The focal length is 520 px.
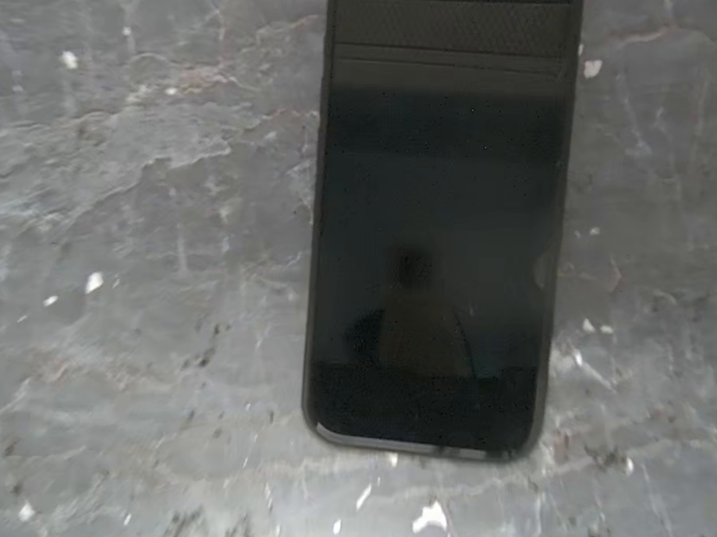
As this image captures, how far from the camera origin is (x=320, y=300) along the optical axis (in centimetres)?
16.6

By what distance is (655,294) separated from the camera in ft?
0.51

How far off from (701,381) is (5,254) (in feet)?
0.74

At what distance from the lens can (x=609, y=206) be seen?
0.518ft

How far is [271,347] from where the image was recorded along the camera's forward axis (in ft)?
0.55

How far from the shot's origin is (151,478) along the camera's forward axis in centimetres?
17.2

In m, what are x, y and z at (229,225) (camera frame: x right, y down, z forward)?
(-0.041, -0.012, 0.171)

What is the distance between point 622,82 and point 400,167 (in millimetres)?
71

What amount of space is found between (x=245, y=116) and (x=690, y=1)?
13.8 centimetres

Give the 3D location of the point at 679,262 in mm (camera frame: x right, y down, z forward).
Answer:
(97, -1, 155)

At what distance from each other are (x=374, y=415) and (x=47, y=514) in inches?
4.54

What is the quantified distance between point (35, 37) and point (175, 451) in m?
0.13

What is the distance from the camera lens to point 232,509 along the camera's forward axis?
16.9 cm

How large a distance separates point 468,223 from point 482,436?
0.06 m

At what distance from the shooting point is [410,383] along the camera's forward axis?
6.38 inches

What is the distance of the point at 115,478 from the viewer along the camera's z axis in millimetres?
173

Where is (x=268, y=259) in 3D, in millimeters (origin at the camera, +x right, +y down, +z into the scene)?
(-28, -2, 169)

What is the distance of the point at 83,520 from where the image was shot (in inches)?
6.85
